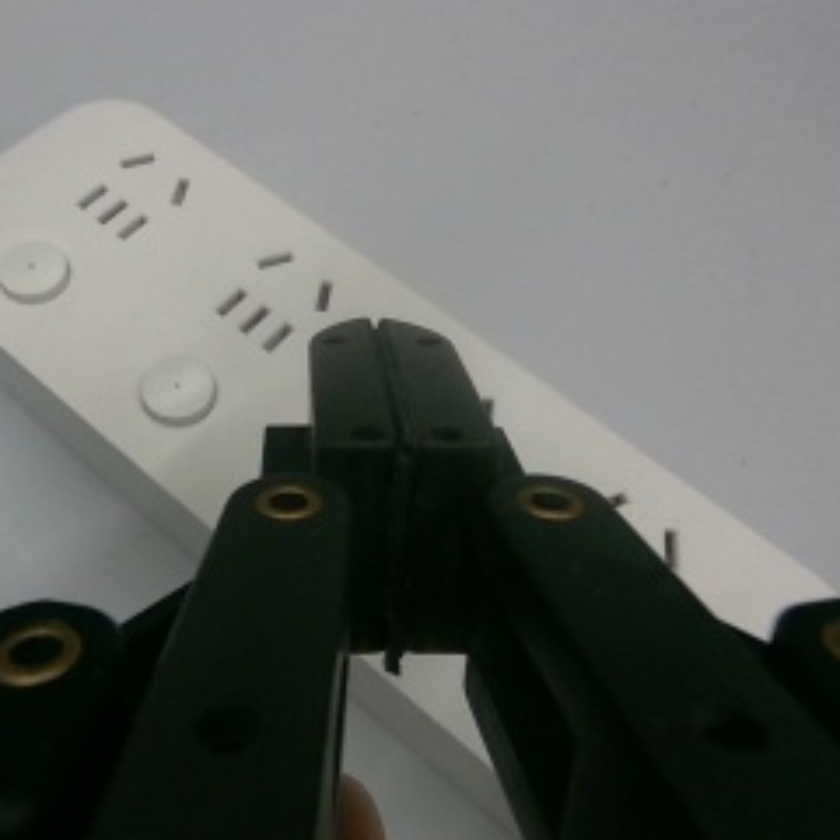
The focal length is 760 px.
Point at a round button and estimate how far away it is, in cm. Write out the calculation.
Position in the image: (176, 386)
Edge pixels: (141, 392), (215, 392)
Size in the image = 215 - 141 = 74 px
Physical size ≈ 1.4 cm
Distance = focal length · physical size / size in the image = 760 · 1.4 / 74 = 14.4 cm
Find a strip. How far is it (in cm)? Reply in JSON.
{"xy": [155, 299], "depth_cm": 15.7}
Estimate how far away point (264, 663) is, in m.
0.058
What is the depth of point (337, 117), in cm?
22.5
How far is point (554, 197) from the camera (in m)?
0.216
